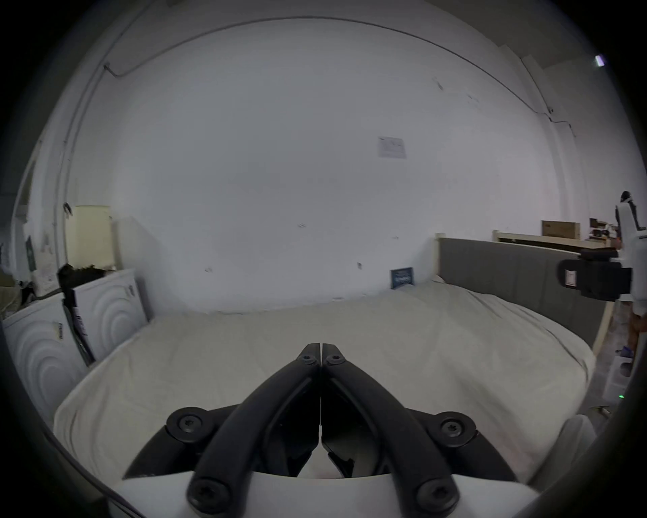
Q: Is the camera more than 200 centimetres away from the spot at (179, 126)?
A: No
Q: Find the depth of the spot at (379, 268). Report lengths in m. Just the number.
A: 1.244
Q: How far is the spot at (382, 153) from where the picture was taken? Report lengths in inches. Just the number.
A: 44.9
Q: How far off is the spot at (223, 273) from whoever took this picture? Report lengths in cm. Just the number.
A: 111.8
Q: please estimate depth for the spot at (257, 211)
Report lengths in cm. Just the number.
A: 109.7
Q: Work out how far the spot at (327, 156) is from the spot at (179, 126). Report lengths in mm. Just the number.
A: 1136
